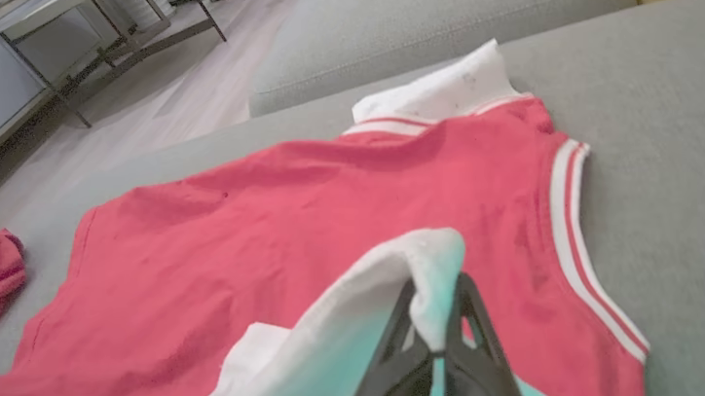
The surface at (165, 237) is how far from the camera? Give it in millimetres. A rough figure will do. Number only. 419
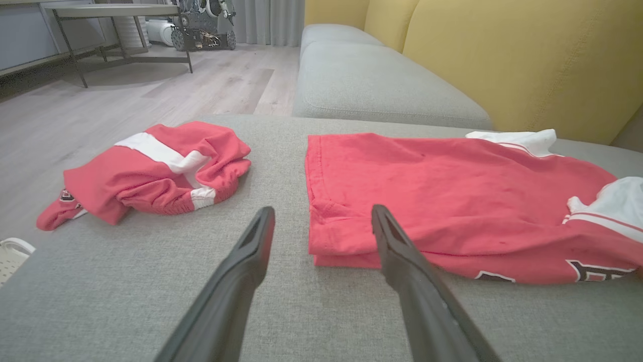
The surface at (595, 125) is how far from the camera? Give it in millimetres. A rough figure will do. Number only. 604
